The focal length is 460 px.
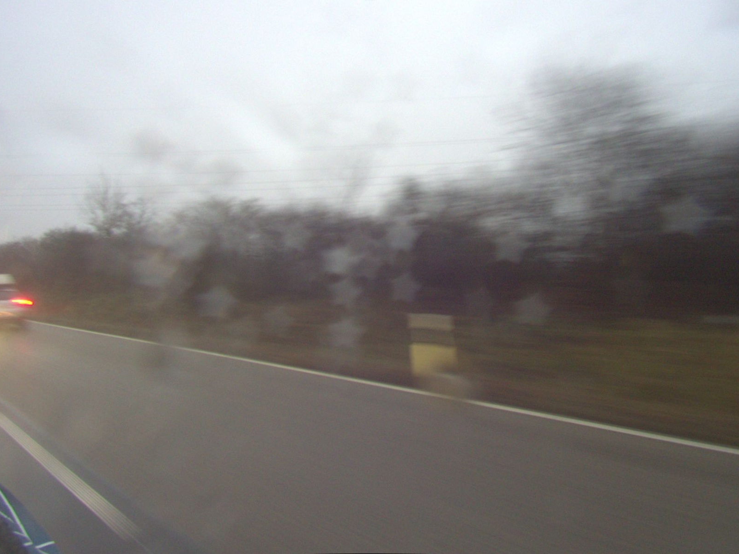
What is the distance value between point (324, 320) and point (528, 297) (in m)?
5.55

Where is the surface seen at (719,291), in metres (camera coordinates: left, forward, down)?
(-6.01, 7.87, 0.24)

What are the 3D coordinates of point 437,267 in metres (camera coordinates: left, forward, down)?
(-1.70, 11.53, -0.24)

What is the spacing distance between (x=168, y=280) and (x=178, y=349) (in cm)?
1252

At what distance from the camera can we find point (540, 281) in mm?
10021

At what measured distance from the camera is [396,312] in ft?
37.9

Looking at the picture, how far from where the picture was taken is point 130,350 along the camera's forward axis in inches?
419

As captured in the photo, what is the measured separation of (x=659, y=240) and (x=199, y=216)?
54.2 ft

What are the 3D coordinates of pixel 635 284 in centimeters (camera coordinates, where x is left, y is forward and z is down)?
(-504, 868, 14)

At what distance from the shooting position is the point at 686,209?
835cm

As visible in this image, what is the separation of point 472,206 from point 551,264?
293 centimetres

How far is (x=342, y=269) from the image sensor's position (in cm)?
1410

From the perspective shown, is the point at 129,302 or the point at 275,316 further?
the point at 129,302

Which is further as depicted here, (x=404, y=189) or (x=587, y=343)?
(x=404, y=189)

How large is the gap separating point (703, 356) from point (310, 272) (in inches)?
408

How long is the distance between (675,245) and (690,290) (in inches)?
33.0

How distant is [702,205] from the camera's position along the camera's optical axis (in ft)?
27.6

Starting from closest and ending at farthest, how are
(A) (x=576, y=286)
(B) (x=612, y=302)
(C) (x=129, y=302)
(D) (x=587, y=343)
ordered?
(D) (x=587, y=343)
(B) (x=612, y=302)
(A) (x=576, y=286)
(C) (x=129, y=302)

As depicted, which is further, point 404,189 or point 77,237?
point 77,237

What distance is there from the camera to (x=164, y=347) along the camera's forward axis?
1100cm

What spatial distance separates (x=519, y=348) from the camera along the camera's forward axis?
28.2 ft

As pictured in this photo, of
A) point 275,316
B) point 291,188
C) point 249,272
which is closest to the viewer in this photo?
point 275,316

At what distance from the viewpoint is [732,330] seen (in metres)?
7.17
